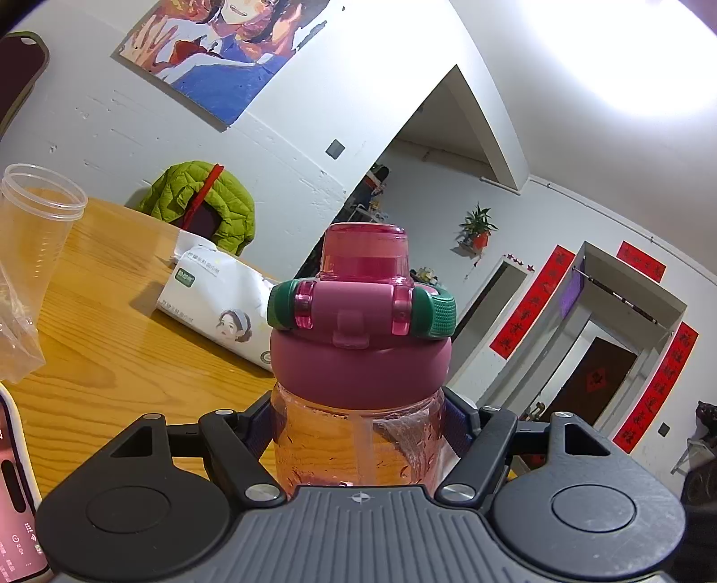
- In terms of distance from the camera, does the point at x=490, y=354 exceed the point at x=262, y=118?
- yes
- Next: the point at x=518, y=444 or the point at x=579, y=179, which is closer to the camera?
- the point at x=518, y=444
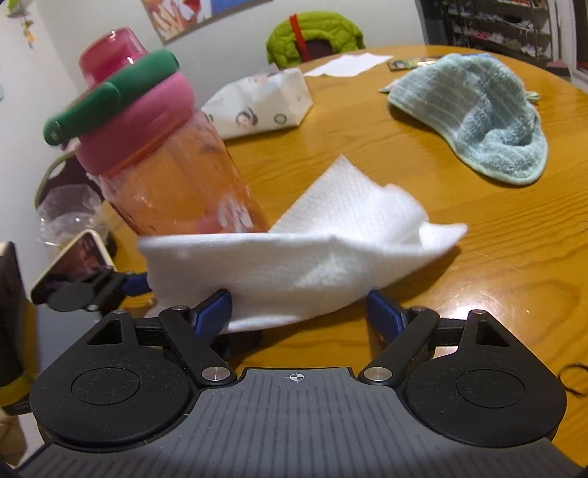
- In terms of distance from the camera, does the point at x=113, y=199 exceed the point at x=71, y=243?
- no
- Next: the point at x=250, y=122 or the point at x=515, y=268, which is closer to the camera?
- the point at x=515, y=268
